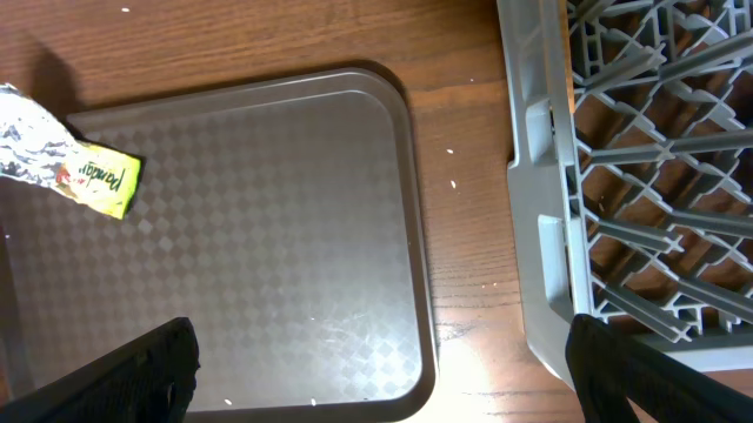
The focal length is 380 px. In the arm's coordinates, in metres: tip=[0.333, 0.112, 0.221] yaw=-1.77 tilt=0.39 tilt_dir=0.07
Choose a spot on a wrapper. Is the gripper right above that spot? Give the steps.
Wrapper: at (66, 165)
Going straight down, the gripper lands at: (403, 238)
Offset right in the picture ≈ -0.290 m
Offset up in the picture ≈ 0.060 m
Picture right, in the arm's axes = (cos(yaw), sin(yaw)) = (cos(-1.77), sin(-1.77)) = (-0.198, -0.980)
Picture up, in the arm's axes = (-sin(yaw), cos(yaw)) = (0.980, -0.198)
Move = offset right × picture right + offset up × picture up = -0.290 × (-0.198, -0.980) + 0.060 × (0.980, -0.198) = (0.116, 0.272) m
Target = tip + move = (0.333, 0.112) + (0.116, 0.272) = (0.449, 0.384) m
Length of the move = √(0.116² + 0.272²) = 0.296 m
Lined up (within 0.02 m)? 0.296 ≥ 0.02, so no
